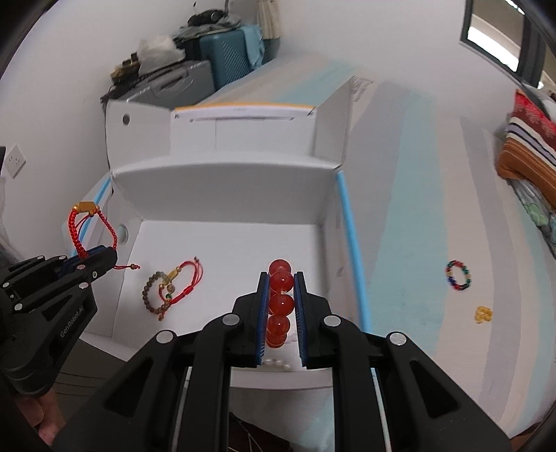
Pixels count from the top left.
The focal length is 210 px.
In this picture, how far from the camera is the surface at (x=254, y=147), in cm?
around 45.4 centimetres

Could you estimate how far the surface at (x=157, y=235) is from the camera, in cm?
around 32.2 centimetres

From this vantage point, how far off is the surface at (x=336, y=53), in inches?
around 33.1 inches

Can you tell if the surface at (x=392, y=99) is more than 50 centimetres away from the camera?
yes

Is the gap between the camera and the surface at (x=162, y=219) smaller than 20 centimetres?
no

